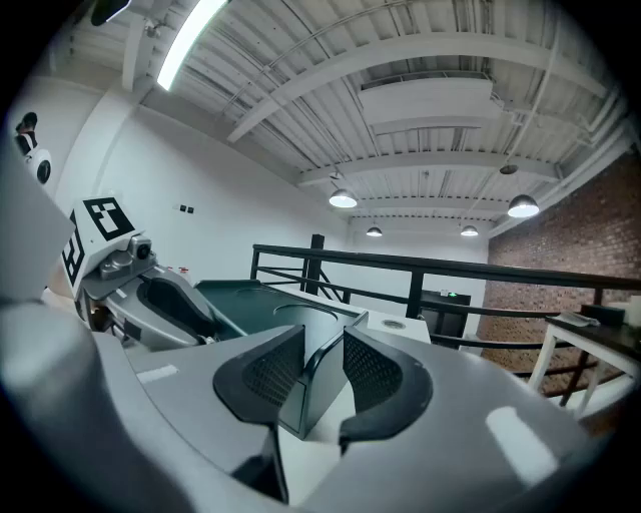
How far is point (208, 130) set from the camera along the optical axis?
5.681 ft

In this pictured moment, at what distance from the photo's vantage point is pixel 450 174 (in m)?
2.42

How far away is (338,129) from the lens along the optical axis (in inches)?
83.63

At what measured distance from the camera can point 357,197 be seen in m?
4.66

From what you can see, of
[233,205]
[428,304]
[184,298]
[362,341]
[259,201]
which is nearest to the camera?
[362,341]

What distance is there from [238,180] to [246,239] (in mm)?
1124

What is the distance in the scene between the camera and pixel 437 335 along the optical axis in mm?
642

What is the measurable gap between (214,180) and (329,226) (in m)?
3.54

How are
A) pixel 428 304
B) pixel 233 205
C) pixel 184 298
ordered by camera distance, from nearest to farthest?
pixel 184 298 → pixel 428 304 → pixel 233 205

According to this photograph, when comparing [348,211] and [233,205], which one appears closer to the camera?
[233,205]

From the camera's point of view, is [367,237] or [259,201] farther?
[367,237]

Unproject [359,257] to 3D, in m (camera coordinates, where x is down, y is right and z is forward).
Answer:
(0.017, 0.214, 0.862)

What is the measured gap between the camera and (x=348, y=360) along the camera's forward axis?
9.7 centimetres

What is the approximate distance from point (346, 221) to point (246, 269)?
4.27 metres

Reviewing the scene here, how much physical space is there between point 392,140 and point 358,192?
219.6 cm

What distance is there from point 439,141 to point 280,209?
3.37 m

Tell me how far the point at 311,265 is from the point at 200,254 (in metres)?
1.84

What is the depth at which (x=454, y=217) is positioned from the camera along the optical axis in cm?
425.6

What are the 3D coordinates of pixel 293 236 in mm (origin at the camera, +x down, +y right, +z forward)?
(-430, -707, 3746)

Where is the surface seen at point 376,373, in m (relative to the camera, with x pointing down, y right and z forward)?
(0.069, 0.031, 0.071)

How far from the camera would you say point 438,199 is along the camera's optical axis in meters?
3.48

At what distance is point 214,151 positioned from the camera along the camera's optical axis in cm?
195.1
